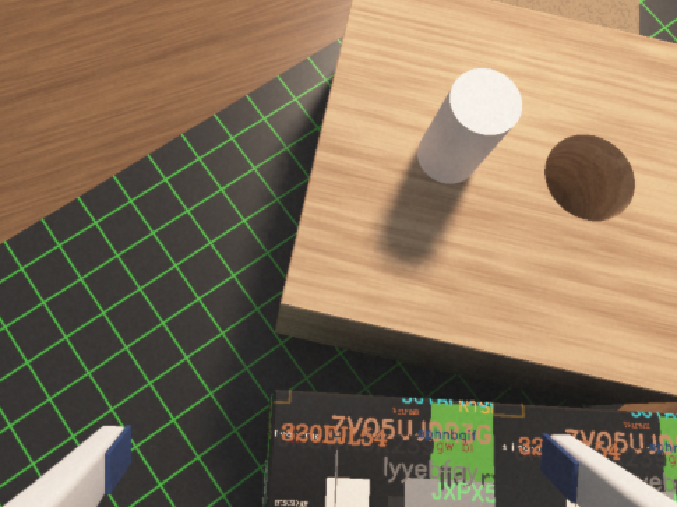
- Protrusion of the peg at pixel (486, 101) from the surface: 4 cm
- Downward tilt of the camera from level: 73°
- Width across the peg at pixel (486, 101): 2 cm
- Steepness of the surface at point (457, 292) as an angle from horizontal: 0°
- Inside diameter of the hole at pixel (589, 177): 4 cm
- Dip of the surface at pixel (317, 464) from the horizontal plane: 0°
